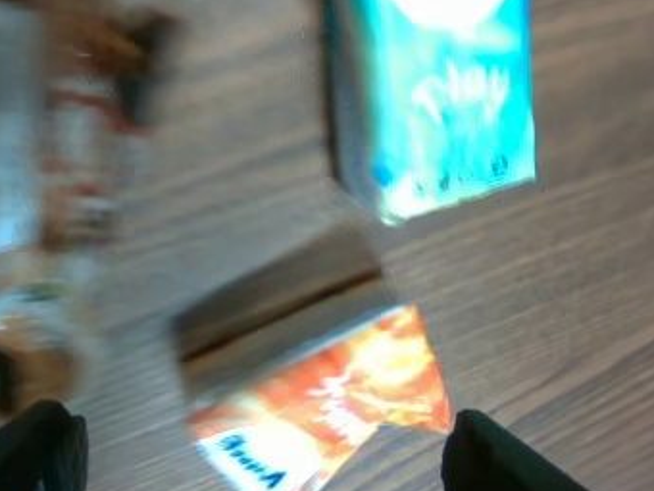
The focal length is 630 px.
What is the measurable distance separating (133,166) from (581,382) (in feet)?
0.636

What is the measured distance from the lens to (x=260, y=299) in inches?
7.85

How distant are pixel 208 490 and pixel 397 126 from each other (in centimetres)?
15.1

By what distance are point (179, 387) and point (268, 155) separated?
0.084m

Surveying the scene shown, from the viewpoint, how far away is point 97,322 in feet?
0.608

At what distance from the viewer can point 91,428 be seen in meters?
0.201

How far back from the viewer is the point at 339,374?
182 millimetres

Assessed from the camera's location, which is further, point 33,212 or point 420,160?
point 420,160

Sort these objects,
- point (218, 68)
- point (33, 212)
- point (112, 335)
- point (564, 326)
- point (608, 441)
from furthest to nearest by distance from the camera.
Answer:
point (608, 441)
point (564, 326)
point (112, 335)
point (218, 68)
point (33, 212)

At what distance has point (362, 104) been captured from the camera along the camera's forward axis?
0.511 ft

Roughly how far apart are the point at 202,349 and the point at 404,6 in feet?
0.396

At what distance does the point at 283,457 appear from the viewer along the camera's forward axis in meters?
0.191

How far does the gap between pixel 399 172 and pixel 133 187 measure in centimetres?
7.3

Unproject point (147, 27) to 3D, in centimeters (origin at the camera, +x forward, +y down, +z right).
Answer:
(15.4, -5.6, -4.6)

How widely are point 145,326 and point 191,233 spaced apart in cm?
3.4

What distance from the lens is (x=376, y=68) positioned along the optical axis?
0.148 meters

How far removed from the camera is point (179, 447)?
21.5 cm

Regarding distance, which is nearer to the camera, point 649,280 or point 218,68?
point 218,68

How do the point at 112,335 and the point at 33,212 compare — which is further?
the point at 112,335

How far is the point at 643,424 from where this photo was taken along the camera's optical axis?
11.13 inches

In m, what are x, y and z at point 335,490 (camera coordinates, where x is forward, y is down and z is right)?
(0.246, 0.094, 0.003)

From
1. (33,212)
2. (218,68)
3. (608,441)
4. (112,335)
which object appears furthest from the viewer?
(608,441)

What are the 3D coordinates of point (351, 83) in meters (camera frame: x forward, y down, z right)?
(0.160, -0.041, 0.006)
